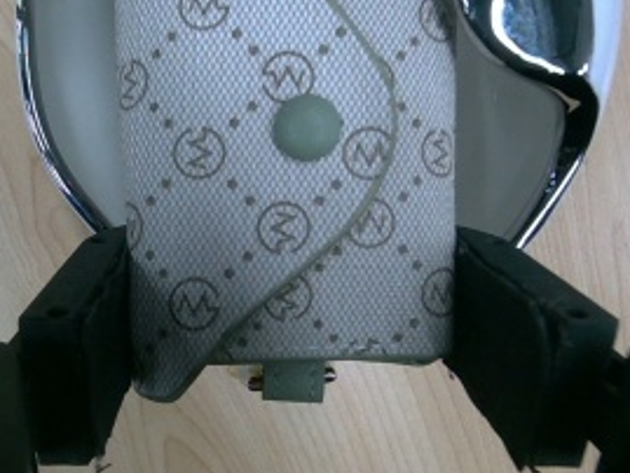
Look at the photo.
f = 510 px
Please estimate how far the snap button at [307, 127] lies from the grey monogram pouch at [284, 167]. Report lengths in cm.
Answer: 0.7cm
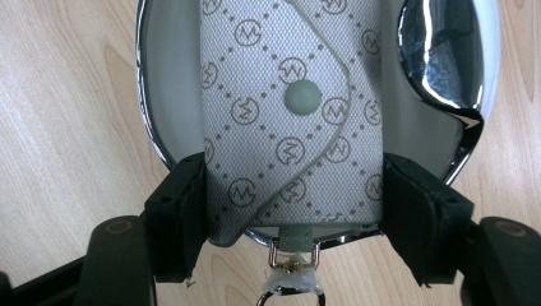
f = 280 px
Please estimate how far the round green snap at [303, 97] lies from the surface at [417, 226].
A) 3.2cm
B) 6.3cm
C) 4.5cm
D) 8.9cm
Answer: C) 4.5cm
